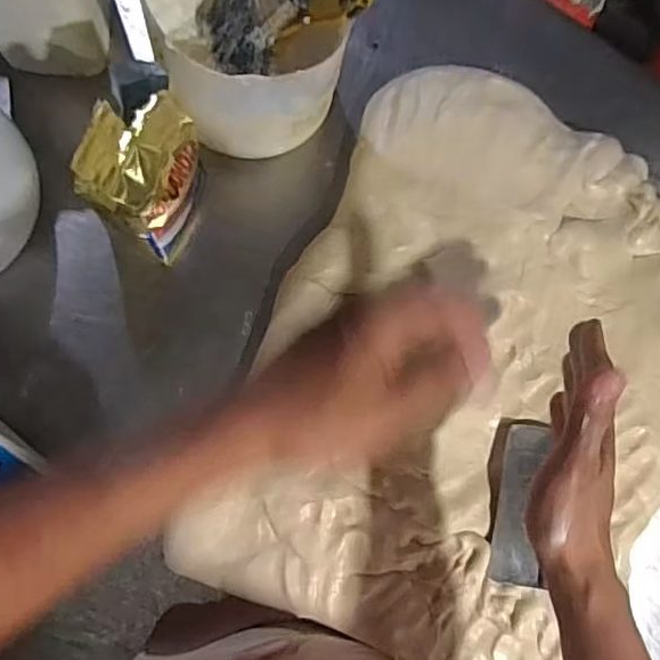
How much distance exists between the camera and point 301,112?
57.7cm

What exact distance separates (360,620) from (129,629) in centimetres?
20.7

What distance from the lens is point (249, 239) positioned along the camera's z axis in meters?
0.656

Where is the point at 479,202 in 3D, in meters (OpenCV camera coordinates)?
(0.141, -0.117, 0.611)

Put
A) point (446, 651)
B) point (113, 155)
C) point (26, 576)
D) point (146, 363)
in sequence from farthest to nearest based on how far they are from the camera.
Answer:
point (146, 363)
point (446, 651)
point (113, 155)
point (26, 576)

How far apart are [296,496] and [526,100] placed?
0.431 m

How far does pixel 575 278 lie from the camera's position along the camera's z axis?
1.987 feet

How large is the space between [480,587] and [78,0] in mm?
604

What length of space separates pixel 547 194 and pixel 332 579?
411mm

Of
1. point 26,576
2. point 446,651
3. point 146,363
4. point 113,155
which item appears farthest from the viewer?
point 146,363

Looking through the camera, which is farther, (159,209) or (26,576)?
(159,209)

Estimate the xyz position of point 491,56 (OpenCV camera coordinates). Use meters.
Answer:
(0.172, -0.283, 0.705)

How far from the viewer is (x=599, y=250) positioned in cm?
60.9

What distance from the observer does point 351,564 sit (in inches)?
21.34

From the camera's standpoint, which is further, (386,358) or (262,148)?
(262,148)

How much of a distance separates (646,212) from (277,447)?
1.596 feet

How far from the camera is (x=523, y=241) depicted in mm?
607

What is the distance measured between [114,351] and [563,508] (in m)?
0.420

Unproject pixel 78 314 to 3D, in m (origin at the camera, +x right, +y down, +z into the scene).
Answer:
(-0.230, -0.012, 0.600)

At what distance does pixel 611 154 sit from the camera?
63.0 centimetres

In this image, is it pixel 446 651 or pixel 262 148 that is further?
pixel 262 148

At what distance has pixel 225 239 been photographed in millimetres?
645

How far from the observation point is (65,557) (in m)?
0.284
